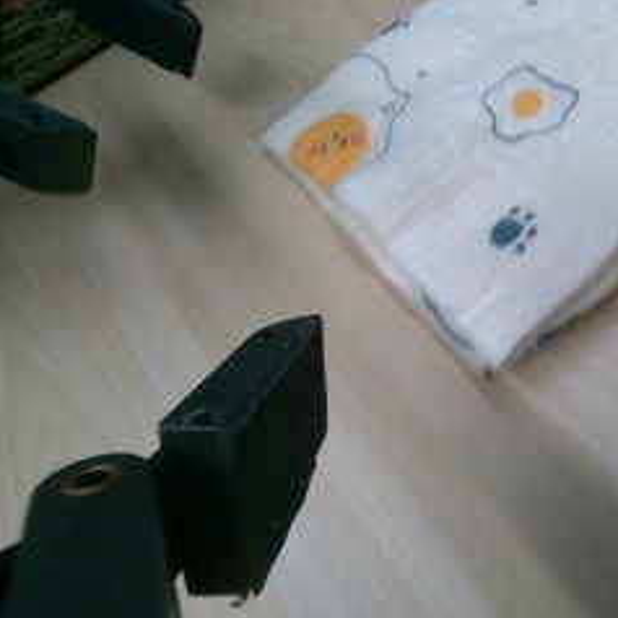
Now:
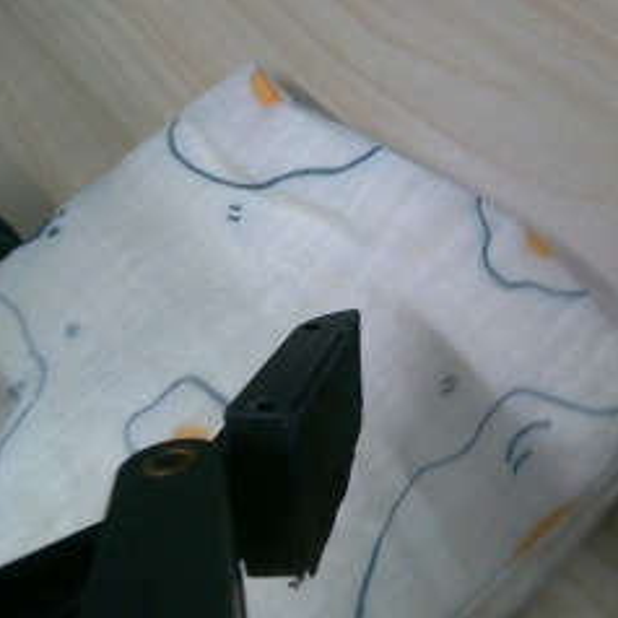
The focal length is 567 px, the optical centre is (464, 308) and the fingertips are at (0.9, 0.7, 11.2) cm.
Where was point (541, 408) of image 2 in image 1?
out of view
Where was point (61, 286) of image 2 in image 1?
[415, 51]
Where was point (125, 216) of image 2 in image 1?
[455, 11]
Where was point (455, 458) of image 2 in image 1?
out of view
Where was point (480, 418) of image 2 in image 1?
out of view
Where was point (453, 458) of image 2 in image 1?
out of view
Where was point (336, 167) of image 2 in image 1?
out of view
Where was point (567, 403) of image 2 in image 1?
out of view
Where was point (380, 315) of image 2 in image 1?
out of view
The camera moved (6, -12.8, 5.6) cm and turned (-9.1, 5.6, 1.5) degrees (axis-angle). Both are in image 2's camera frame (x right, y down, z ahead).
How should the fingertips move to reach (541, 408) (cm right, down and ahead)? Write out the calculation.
Match in image 1: out of view, so can't triangulate
Depth ≈ 11.9 cm
Right of the camera = (x − centre x) × depth ÷ focal length = (541 − 464) × 11.9 ÷ 567 = 1.6 cm
Down from the camera = (y − centre y) × depth ÷ focal length = (408 − 308) × 11.9 ÷ 567 = 2.1 cm
Offset = (right, down, depth) − fingertips = (1.6, 2.1, 11.9) − (0.9, 0.7, 11.2) = (0.7, 1.4, 0.7) cm
Would the fingertips close on that exact spot? maybe
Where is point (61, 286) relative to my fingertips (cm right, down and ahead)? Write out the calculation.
Match in image 1: (415, 51)
Lens distortion: small
Corrected for the turn = (415, 51) rotated by (9.1, -5.6, -1.5) degrees = (342, -70)
Parallax in y = -70 − 286 = -356 px
Pixels from centre = -70 − 308 = -378 px
Depth = (focal length × move down − pixels from centre × move ahead) ÷ parallax = (567 × (-12.8) − (-378) × 5.6) ÷ (-356) = (-7257.6 − (-2116.8)) ÷ (-356) = -5140.8 ÷ (-356) = 14.4 cm
Right of the camera ≈ -10.4 cm
Down from the camera ≈ -0.6 cm
Offset = (right, down, depth) − fingertips = (-10.4, -0.6, 14.4) − (0.9, 0.7, 11.2) = (-11.3, -1.3, 3.2) cm
Would the fingertips close on that exact spot? no
